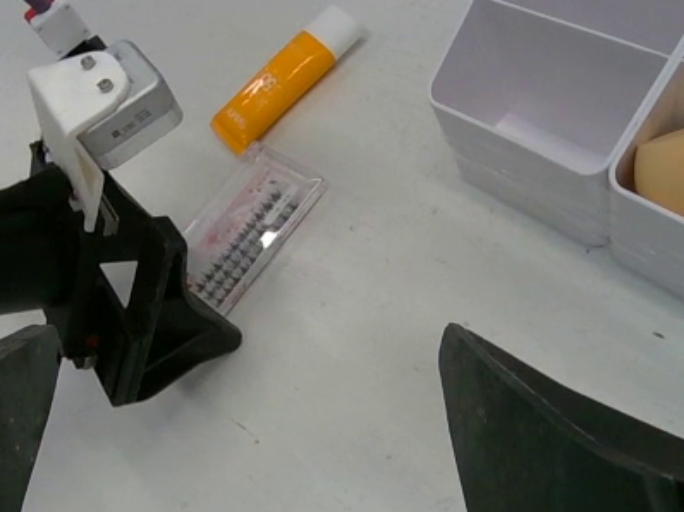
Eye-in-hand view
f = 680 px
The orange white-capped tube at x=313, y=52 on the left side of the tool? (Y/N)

N

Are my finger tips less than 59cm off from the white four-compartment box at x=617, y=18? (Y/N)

Y

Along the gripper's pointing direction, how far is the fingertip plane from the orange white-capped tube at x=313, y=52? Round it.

Only counting the approach direction, the orange white-capped tube at x=313, y=52 is forward of the fingertip plane by 30cm.

